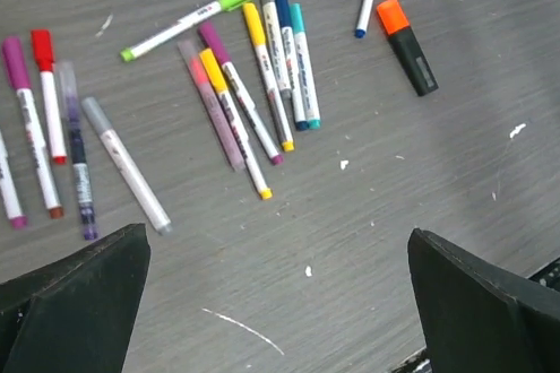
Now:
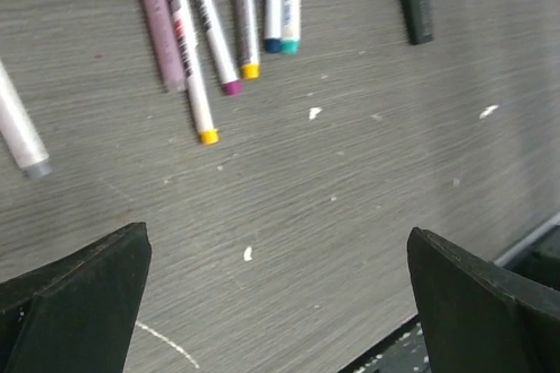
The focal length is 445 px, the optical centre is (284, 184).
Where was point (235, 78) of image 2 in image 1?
[278, 153]
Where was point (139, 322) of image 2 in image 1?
[237, 321]
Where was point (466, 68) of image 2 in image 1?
[483, 100]
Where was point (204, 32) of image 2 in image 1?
[252, 128]
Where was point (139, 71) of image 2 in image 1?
[216, 162]
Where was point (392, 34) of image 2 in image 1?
[401, 92]
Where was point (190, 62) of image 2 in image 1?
[245, 150]
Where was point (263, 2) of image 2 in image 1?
[290, 100]
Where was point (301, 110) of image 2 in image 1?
[333, 164]
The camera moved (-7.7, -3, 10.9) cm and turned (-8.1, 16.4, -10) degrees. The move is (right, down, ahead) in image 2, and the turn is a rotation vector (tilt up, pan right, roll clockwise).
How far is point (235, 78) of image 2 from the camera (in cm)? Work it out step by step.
Same point in image 1: (278, 153)
Lens distortion: small
Corrected for the turn = (278, 153) rotated by (8.1, -16.4, 10) degrees = (157, 73)
Shift in x = 157 - 235 = -78 px
Pixels from centre = 157 - 284 = -127 px
Depth = (focal length × move right - pixels from centre × move ahead) / shift = (445 × (-7.7) - (-127) × 10.9) / (-78) = (-3426.5 - (-1384.3)) / (-78) = -2042.2 / (-78) = 26.2 cm
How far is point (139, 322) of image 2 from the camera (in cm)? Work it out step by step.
Same point in image 1: (237, 321)
Lens distortion: small
Corrected for the turn = (237, 321) rotated by (8.1, -16.4, 10) degrees = (85, 241)
Shift in y = 241 - 322 = -81 px
Pixels from centre = 241 - 184 = 57 px
Depth = (focal length × move down - pixels from centre × move ahead) / shift = (445 × (-3) - 57 × 10.9) / (-81) = (-1335 - 621.3) / (-81) = -1956.3 / (-81) = 24.2 cm
